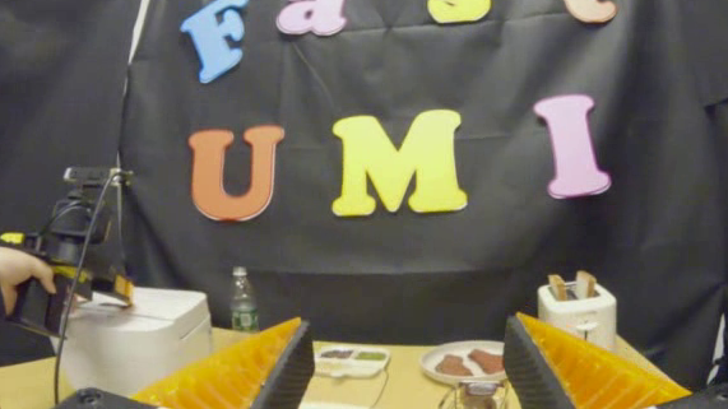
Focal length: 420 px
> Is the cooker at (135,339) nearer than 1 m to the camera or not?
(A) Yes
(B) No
A
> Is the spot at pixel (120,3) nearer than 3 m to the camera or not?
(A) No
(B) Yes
B
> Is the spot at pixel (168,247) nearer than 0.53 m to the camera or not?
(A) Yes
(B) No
B
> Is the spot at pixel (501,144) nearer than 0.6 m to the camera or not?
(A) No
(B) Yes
A
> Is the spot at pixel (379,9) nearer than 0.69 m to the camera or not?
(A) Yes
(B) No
B
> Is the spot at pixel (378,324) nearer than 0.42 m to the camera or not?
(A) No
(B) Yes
A
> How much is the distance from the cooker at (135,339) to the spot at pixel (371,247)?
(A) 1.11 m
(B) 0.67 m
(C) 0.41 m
B
